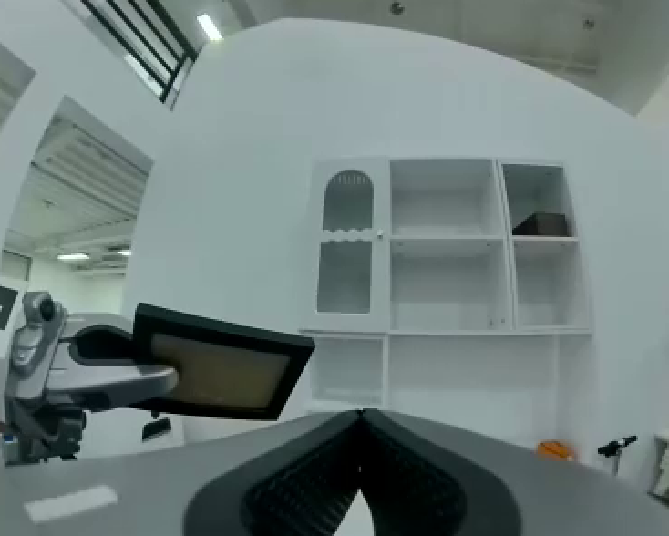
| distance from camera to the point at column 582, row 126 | 1055 mm. |
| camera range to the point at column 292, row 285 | 1218 mm. |
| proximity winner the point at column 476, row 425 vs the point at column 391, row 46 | The point at column 476, row 425. |
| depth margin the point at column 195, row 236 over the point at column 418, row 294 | 358 mm. |
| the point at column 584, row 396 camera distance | 662 mm. |
